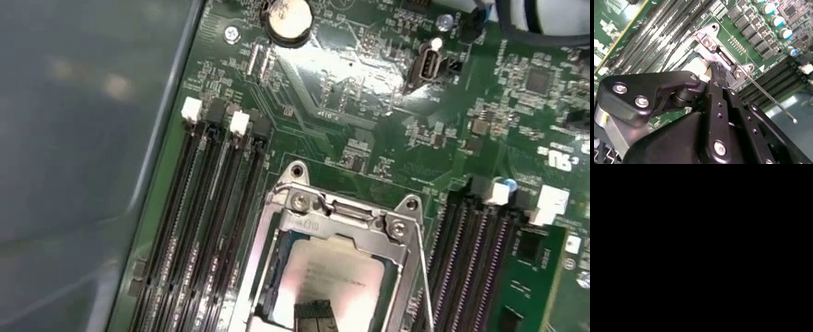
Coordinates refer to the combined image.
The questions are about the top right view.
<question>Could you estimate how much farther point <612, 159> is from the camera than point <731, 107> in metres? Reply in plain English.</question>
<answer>Roughly 0.14 m.</answer>
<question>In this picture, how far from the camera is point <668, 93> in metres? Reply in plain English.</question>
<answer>That's 0.10 m.</answer>
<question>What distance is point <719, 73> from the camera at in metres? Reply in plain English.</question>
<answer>That's 0.15 m.</answer>
